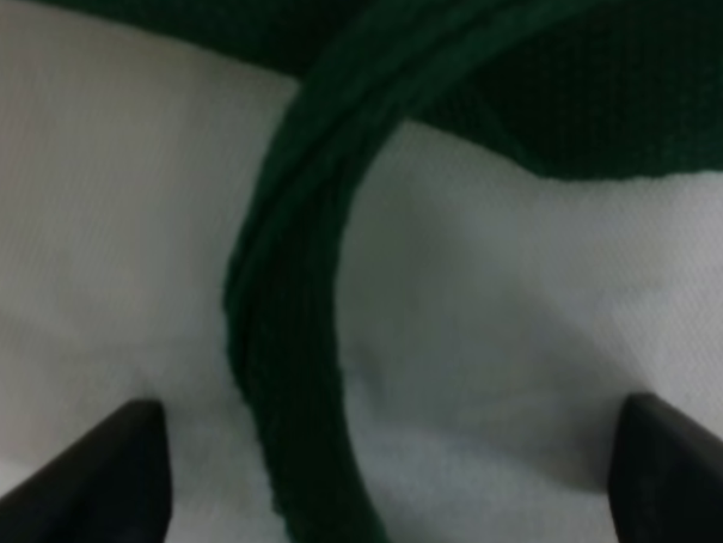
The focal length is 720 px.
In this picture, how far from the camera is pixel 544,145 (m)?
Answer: 0.100 m
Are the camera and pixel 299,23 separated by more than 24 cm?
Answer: no
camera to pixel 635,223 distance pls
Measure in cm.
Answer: 10.9 cm
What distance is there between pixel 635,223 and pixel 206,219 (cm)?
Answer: 6.5 cm
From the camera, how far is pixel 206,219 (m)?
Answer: 0.112 m
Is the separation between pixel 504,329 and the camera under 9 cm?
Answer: no
